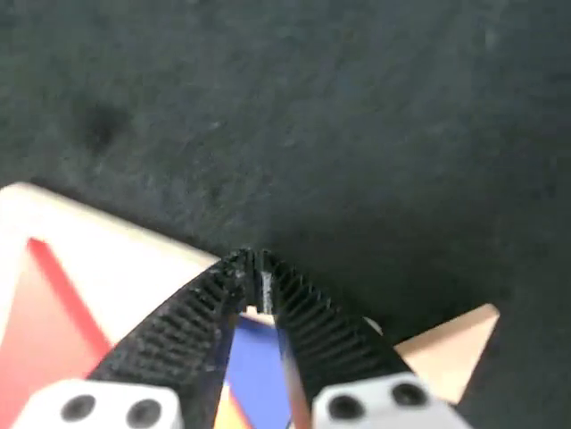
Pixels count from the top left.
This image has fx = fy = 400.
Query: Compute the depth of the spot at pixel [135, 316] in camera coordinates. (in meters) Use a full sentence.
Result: Measured from the camera, the spot at pixel [135, 316] is 0.128 metres away.
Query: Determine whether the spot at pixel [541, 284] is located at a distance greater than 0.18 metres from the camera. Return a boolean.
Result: false
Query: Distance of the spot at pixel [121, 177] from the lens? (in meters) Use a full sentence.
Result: Measured from the camera, the spot at pixel [121, 177] is 0.118 metres away.
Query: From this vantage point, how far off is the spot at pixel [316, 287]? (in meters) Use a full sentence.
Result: The spot at pixel [316, 287] appears at a camera distance of 0.111 metres.
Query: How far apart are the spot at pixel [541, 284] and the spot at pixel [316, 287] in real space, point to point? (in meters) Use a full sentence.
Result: The straight-line distance between the spot at pixel [541, 284] and the spot at pixel [316, 287] is 0.074 metres.
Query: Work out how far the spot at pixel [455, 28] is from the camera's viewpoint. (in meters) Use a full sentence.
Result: The distance from the camera to the spot at pixel [455, 28] is 0.108 metres.
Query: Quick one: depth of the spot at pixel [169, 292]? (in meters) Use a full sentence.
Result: The spot at pixel [169, 292] sits 0.125 metres from the camera.
